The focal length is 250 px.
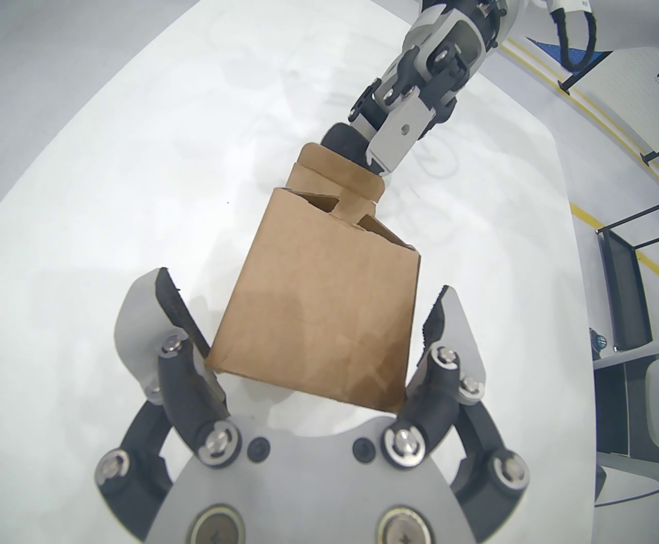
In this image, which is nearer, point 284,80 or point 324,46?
point 284,80

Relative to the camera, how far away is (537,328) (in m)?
0.262

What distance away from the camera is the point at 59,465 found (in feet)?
0.374

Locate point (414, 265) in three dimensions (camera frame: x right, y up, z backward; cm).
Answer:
(5.2, 0.6, -12.8)

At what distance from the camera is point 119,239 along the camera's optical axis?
158 mm

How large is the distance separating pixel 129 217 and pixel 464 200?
1.084 ft

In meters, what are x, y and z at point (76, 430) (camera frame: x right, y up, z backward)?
(-0.129, -0.084, -0.122)

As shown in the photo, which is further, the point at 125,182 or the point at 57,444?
the point at 125,182

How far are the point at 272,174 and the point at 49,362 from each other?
19.5 cm

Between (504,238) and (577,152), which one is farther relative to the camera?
(577,152)

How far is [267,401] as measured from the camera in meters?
0.157

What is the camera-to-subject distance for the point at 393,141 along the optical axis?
5.98 inches

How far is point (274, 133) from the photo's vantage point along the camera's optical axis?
0.734 feet

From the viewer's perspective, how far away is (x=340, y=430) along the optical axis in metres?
0.166

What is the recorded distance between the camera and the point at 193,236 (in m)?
0.174

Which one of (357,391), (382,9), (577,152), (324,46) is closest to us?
(357,391)

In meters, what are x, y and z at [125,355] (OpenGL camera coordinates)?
(-0.063, -0.026, -0.079)

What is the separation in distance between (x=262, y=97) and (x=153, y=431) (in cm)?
27.2

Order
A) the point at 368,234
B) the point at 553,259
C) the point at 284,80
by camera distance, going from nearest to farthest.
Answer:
1. the point at 368,234
2. the point at 284,80
3. the point at 553,259

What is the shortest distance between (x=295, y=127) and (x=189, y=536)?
0.892ft

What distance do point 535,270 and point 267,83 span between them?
0.375 m

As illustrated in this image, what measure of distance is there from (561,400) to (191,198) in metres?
0.410

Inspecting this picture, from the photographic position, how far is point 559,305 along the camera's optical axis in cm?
28.9
